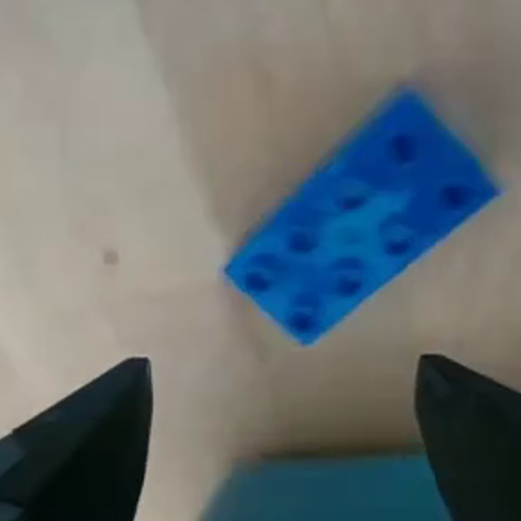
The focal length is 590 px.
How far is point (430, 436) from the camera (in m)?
0.102
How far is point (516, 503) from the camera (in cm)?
7.6
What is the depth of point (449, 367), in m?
0.099
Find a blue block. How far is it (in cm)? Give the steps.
Location: (399, 184)
Edges: (270, 314), (453, 135)
Apparent span = √((453 − 270)² + (314 − 135)²) = 256 px
Actual span ≈ 6.2 cm
Depth = focal length × actual span ÷ apparent span = 590 × 6.2 ÷ 256 = 14.3 cm
